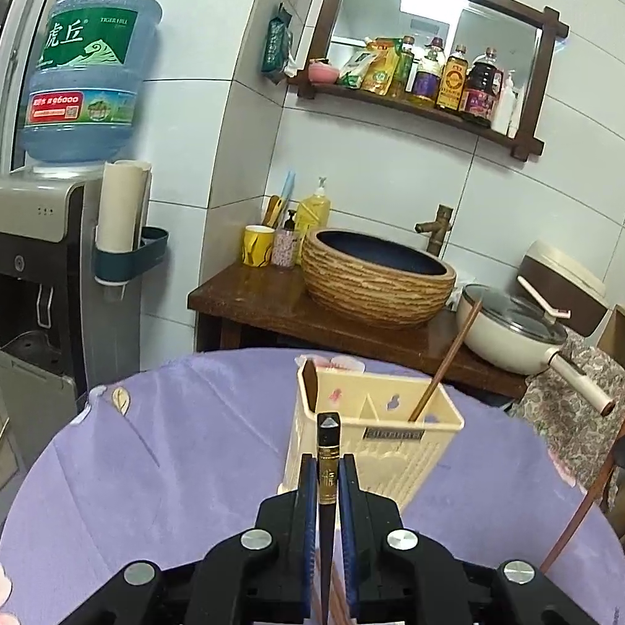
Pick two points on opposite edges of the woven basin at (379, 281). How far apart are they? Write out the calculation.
True span ≈ 33.9 cm
Edge pixels: (302, 258), (445, 302)
Span in the image = √((445 − 302)² + (302 − 258)²) = 150 px
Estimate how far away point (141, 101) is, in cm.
63.8
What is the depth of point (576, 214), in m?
0.964
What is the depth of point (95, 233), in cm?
59.4
